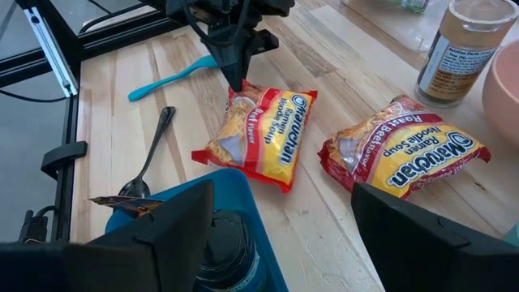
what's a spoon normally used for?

It's used for scooping, stirring or eating food.

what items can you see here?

Two noodle packets, a blue bin with a dark-lidded item in it, a dark spoon, a blue utensil, a jar and part of a pink bowl.

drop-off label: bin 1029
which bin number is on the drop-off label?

bin 1029

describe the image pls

A robot gripper is at a light wood table holding packaged food, utensils and a few containers, with another black gripper reaching in from the top.

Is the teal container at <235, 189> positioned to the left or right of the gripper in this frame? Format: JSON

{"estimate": "left"}

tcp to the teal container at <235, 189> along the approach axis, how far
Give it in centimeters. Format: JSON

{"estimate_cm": 11.7}

